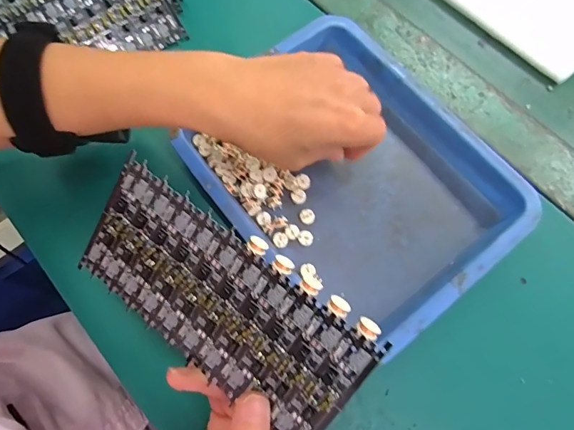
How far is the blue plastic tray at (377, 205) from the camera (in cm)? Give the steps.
Endpoints: (274, 47), (505, 257)
Actual size ~ 22.3 cm
Size in pixels = sqrt((505 - 274)**2 + (257 - 47)**2) = 312 px
Focal length ~ 410 px
Depth = focal length * actual size / size in pixels = 410 * 22.3 / 312 = 29.3 cm
